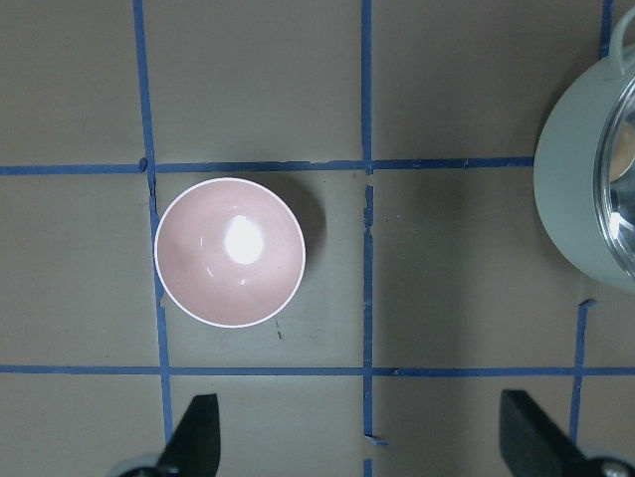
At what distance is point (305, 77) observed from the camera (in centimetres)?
48.9

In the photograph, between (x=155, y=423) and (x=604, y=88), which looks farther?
(x=155, y=423)

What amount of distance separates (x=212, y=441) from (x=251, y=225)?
38.0 cm

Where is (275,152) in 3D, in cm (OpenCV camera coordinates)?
(-4.6, -9.3, 50.3)

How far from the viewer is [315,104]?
19.39 inches

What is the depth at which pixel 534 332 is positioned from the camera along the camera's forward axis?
51.9cm

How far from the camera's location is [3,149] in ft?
1.694

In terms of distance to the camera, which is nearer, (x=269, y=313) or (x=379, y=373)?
(x=269, y=313)

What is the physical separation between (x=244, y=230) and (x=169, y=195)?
93mm

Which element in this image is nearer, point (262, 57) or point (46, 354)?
point (262, 57)

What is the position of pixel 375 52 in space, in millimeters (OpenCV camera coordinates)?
(61, -194, 481)

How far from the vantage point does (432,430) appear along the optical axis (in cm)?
54.3

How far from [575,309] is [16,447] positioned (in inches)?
27.23

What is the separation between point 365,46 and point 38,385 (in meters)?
0.549

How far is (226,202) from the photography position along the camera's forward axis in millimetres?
497

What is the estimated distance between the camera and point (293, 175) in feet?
1.658

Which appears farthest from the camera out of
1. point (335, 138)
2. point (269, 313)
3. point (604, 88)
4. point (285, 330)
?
point (285, 330)

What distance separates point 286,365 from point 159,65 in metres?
0.362

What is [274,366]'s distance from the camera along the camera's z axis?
0.541m

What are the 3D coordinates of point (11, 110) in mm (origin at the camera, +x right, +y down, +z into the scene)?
(-337, -142, 509)

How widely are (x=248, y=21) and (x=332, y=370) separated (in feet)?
1.297

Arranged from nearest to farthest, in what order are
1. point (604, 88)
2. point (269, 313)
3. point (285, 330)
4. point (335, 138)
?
point (604, 88) → point (269, 313) → point (335, 138) → point (285, 330)

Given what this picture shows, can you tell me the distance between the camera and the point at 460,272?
20.18 inches
